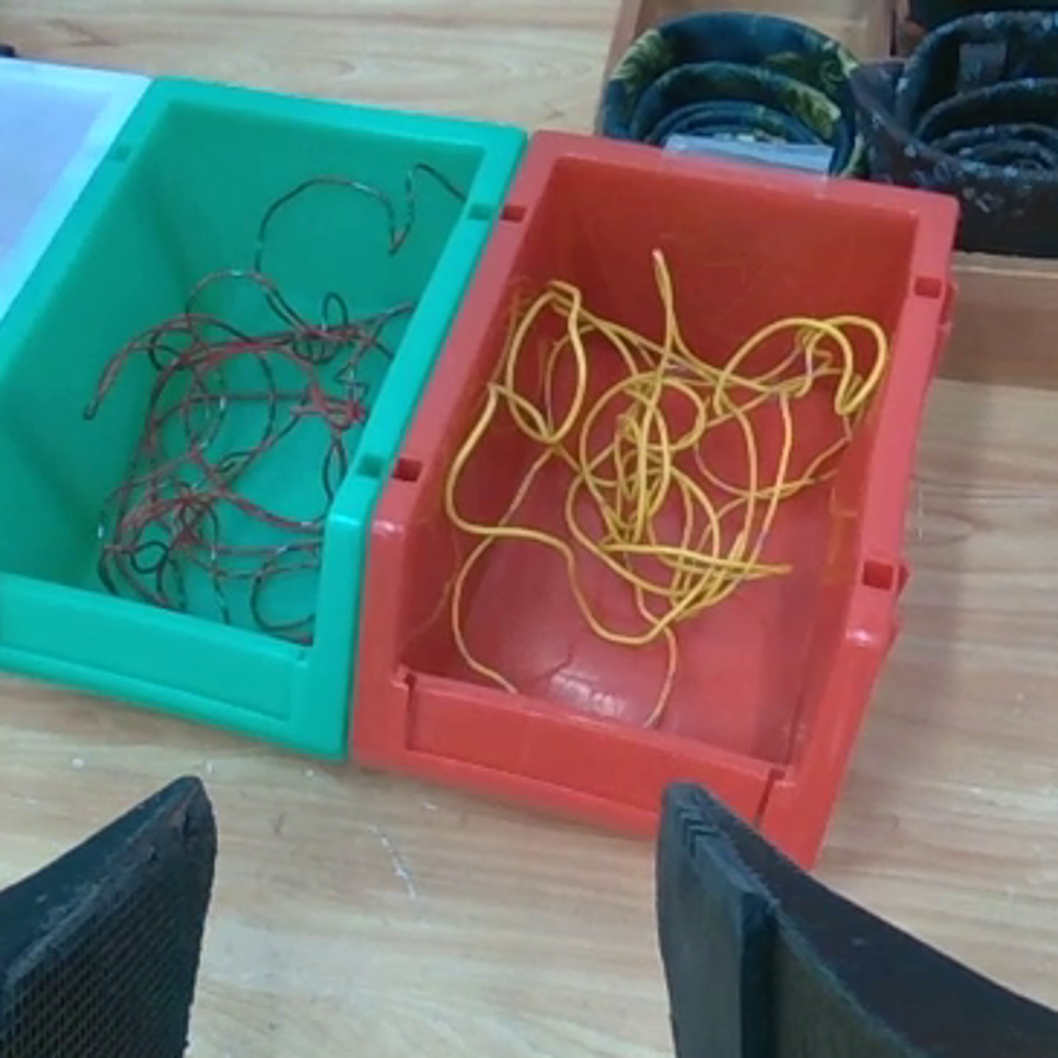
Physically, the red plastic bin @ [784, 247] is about 18.3 cm in length.
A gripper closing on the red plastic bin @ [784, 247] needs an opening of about 12.0 cm.
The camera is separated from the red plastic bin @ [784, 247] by 34.8 cm.
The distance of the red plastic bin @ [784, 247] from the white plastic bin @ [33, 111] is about 23.9 cm.
